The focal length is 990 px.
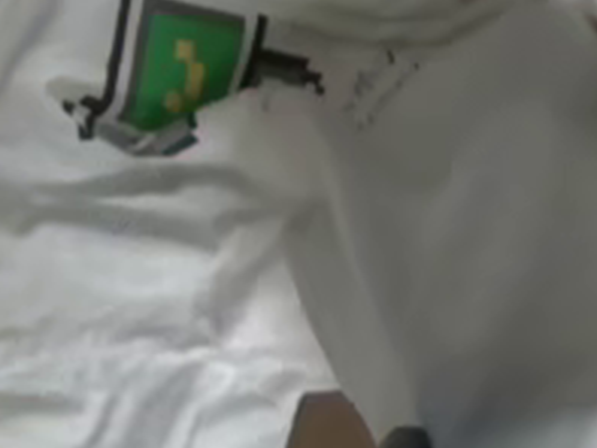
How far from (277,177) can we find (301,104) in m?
0.037

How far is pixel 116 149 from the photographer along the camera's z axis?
486mm

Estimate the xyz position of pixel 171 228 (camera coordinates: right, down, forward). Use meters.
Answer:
(-0.058, 0.001, 0.481)

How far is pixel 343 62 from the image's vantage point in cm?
44.0

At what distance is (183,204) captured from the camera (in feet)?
1.577

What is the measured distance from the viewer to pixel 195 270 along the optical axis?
1.575ft

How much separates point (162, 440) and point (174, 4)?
21.4 centimetres

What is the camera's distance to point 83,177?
0.496m

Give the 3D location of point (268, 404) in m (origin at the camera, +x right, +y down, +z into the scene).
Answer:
(-0.012, 0.086, 0.496)

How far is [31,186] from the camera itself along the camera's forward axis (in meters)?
0.502

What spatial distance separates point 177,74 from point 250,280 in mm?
102

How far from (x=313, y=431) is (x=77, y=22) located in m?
0.226

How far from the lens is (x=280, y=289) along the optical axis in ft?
1.530

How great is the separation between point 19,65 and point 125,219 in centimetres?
8.9

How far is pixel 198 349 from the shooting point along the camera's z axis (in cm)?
49.3

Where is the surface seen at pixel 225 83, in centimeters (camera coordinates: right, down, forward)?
(-3.2, -6.6, 46.4)

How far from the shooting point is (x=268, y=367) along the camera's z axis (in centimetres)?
48.6

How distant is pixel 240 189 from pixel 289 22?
0.082 m
